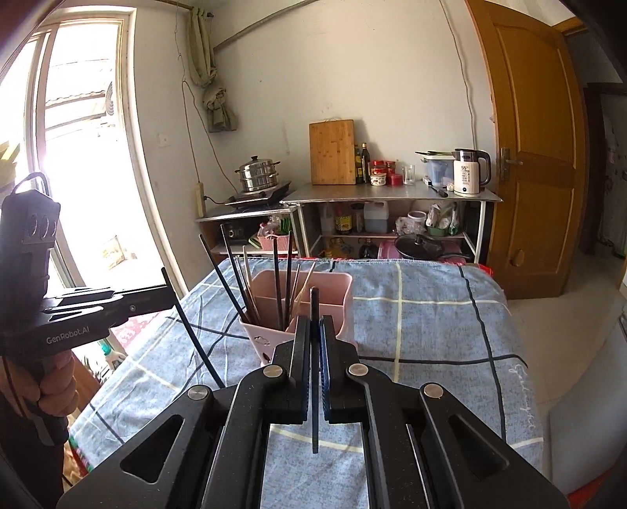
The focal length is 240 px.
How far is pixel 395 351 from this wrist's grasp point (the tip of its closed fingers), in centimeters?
28.4

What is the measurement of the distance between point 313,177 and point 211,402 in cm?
164.5

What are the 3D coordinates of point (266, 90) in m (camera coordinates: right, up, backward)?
(-0.326, 1.249, -1.395)

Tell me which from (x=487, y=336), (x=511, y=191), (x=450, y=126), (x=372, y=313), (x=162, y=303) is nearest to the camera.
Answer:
(x=162, y=303)

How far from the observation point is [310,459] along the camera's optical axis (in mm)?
223

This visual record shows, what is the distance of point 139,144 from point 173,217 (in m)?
0.522

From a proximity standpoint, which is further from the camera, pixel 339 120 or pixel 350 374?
pixel 339 120

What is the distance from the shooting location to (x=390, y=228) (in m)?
1.538

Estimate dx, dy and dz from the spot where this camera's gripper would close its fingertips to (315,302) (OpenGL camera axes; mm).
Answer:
(1, 14, -6)

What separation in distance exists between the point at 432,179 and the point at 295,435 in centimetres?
141.5

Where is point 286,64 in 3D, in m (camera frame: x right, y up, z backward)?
(-0.176, 1.395, -1.260)

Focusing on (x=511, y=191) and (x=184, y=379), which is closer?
(x=184, y=379)

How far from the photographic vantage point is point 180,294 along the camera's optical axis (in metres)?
1.485

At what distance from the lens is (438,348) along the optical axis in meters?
0.337

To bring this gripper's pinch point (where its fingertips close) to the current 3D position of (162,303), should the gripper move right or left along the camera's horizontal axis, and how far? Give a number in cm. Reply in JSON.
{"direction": "left", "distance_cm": 11.7}

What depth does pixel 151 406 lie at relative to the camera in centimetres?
29.5

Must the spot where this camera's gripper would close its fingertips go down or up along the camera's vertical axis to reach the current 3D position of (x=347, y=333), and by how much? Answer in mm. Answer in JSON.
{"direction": "down", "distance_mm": 59}

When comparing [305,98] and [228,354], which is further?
[305,98]

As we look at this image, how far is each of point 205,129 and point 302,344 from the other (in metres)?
1.837

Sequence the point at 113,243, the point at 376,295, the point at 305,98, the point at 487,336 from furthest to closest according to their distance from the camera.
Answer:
the point at 113,243 → the point at 305,98 → the point at 376,295 → the point at 487,336

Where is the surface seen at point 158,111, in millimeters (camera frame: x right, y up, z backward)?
(-946, 934, -1038)

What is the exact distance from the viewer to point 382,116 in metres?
1.299

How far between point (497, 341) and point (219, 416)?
430 mm

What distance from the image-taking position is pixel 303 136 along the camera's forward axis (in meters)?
1.517

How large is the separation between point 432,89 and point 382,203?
2.850 feet

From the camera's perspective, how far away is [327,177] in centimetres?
154.8

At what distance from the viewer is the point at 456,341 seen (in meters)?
0.338
